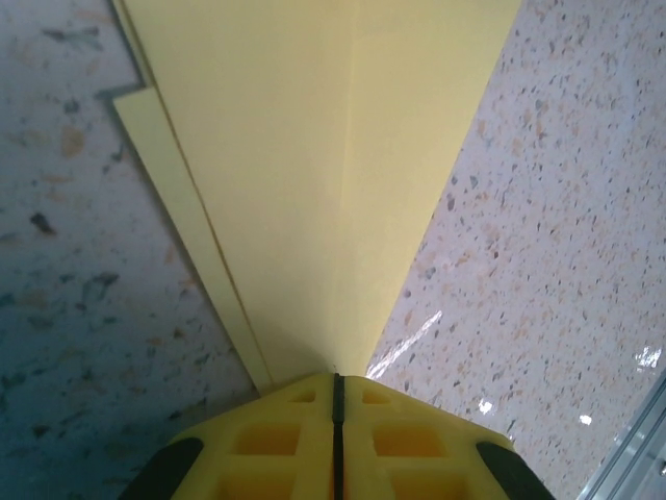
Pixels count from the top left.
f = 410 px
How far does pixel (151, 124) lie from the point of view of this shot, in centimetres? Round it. 6
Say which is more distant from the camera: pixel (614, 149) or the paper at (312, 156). pixel (614, 149)
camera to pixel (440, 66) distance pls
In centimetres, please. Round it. 9
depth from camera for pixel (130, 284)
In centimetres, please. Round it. 7
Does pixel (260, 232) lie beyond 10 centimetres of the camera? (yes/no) No
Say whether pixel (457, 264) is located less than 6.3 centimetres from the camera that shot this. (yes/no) No
